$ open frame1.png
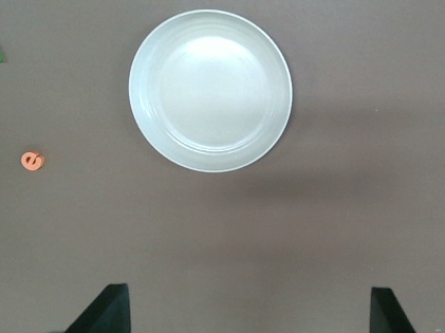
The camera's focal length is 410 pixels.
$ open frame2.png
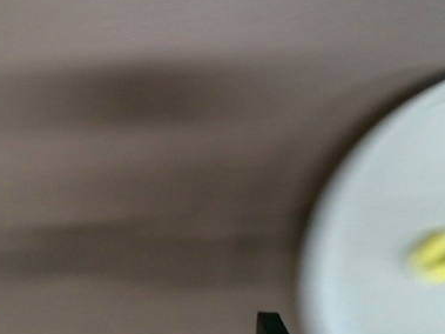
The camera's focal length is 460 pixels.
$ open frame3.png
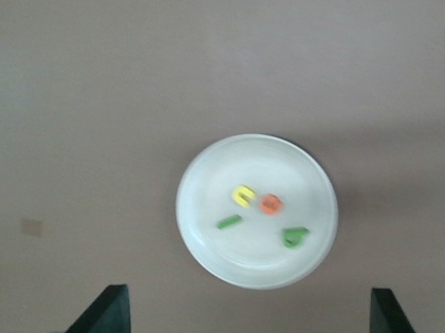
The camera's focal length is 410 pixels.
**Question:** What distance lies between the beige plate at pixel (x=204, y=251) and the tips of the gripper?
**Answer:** 0.384 m

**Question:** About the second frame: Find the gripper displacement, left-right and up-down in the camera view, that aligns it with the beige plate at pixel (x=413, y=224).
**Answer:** 0.138 m to the right; 0.019 m up

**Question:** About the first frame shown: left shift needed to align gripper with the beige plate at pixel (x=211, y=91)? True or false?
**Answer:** True

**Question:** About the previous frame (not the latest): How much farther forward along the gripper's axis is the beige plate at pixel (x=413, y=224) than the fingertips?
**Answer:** 0.061 m

